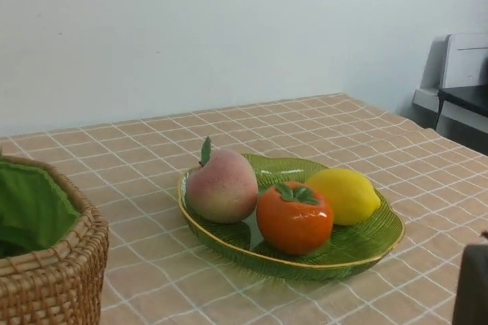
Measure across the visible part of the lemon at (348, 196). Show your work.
Actual span ≈ 7.0 cm
Endpoints: (327, 169), (365, 219)
Apparent span = √((365 - 327)² + (219 - 169)²) = 63 px
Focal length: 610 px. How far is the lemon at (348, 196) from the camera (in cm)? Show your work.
Distance from the camera = focal length · actual span / apparent span = 610 · 7.0 / 63 = 67.8 cm
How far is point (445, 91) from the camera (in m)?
1.375
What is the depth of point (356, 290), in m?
0.608
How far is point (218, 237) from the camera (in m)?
0.635
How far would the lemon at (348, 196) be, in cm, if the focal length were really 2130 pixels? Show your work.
Distance from the camera = focal length · actual span / apparent span = 2130 · 7.0 / 63 = 236.7 cm
